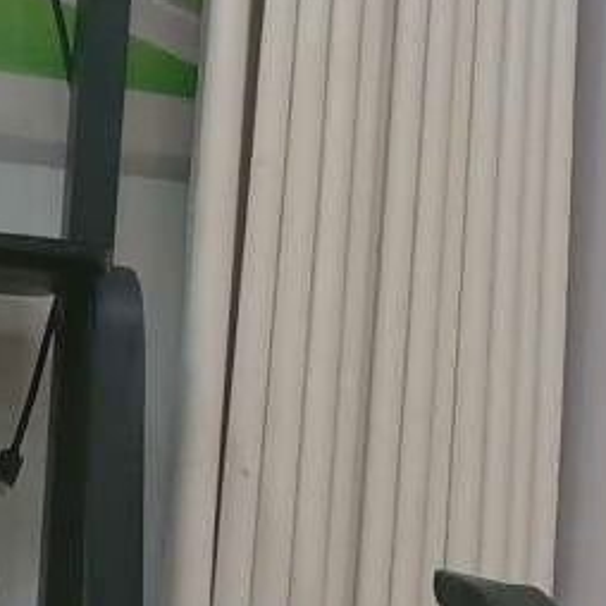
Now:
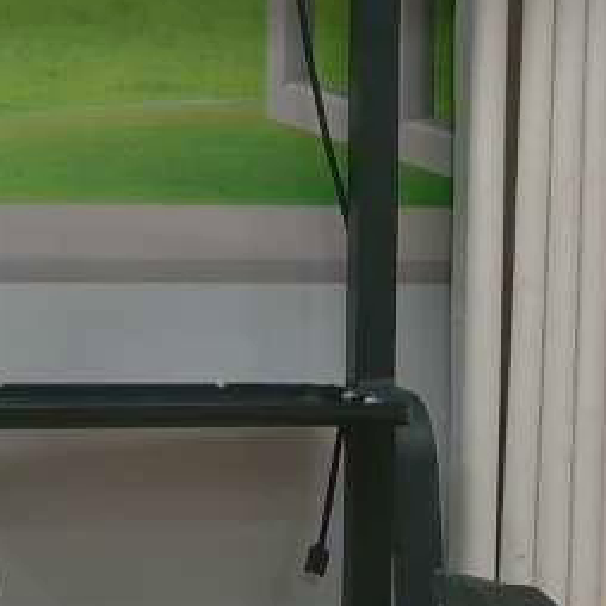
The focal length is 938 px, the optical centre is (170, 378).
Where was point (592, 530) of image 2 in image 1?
[323, 448]
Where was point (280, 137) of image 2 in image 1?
out of view
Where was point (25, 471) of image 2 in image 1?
out of view
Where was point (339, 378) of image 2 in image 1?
hidden
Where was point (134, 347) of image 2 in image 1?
out of view
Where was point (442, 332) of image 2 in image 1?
[178, 236]
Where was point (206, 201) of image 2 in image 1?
out of view
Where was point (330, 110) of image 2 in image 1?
out of view
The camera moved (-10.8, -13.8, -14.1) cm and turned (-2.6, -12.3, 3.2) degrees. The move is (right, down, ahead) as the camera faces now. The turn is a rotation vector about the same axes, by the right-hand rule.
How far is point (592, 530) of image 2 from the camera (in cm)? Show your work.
In image 1: (323, 448)
Lens distortion: small
With the camera's turn undone = (323, 448) rotated by (2.6, 12.3, -3.2) degrees = (543, 393)
Disparity in y = 393 - 530 = -137 px
Pixels from centre = 393 - 378 = 15 px
Depth = (focal length · move down - pixels from centre · move ahead) / disparity = (938 · (-13.8) - 15 · (-14.1)) / (-137) = (-12944.4 - (-211.5)) / (-137) = -12732.9 / (-137) = 92.9 cm
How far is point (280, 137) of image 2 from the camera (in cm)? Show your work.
In image 1: out of view, so can't triangulate
Depth by eye ≈ 102.2 cm
